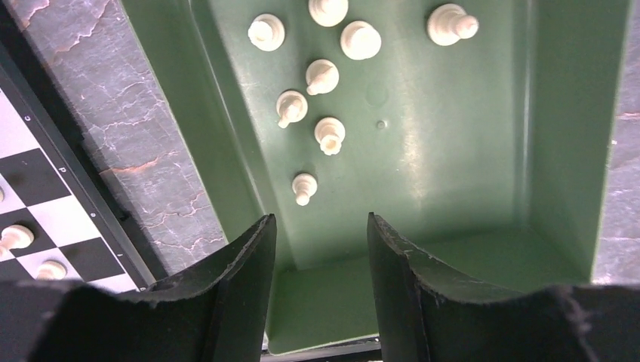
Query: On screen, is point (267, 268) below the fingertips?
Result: Yes
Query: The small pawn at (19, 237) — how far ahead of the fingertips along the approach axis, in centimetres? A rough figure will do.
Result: About 2 centimetres
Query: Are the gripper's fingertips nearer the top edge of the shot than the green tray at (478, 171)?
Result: No
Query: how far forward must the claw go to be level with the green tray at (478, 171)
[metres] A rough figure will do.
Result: About 0.06 metres
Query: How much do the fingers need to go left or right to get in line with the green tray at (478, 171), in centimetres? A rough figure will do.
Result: Right: 10 centimetres
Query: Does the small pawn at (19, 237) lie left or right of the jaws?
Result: Left
